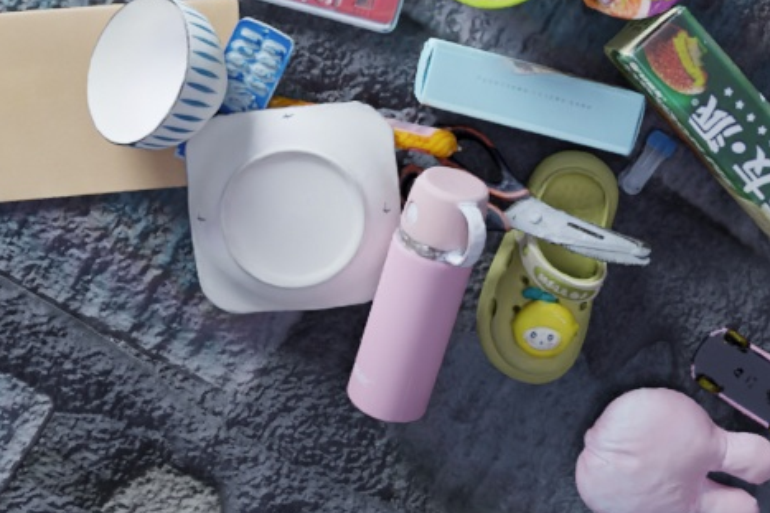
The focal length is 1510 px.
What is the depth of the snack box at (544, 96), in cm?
118.3
